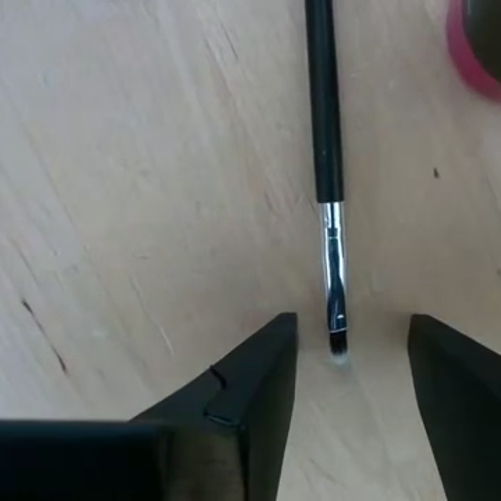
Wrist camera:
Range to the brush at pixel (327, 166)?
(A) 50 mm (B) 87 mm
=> (B)
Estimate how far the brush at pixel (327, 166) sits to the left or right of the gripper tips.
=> Left by 7 mm.
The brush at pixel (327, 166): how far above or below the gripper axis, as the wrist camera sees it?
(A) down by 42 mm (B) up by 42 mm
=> (B)
